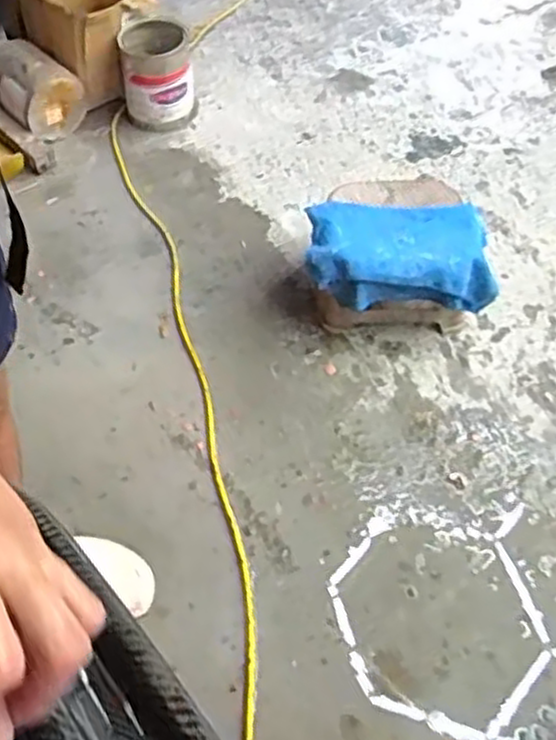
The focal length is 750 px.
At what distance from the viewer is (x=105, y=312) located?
1.414 metres

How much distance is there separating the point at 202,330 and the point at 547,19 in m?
1.482

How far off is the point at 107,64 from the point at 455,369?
1.046 metres

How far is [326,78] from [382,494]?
1.126 meters

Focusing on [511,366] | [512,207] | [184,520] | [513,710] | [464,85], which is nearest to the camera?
[513,710]

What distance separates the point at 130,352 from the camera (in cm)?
136.5

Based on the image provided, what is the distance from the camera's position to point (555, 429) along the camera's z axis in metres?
1.312

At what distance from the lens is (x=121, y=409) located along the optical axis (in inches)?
51.27

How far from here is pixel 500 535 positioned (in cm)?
118.9

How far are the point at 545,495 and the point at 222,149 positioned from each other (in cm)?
100.9

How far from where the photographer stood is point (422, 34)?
6.602 ft

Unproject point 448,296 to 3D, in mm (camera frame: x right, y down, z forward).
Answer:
(280, -130, 1285)

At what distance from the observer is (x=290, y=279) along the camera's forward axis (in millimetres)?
1489

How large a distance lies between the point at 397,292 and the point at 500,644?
54.0cm

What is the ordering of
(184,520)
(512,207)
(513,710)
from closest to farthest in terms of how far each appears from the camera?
(513,710) < (184,520) < (512,207)

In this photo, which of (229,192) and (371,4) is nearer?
(229,192)

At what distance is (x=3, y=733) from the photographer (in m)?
0.278

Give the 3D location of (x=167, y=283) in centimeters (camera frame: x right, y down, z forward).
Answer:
(-22.6, -17.9, 147.6)

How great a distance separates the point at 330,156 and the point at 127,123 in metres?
0.488

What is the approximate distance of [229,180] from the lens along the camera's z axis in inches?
65.28

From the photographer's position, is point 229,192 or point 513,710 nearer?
point 513,710

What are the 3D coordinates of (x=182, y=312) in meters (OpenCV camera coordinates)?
(-0.188, -0.116, 1.418)

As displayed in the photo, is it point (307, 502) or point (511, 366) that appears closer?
point (307, 502)
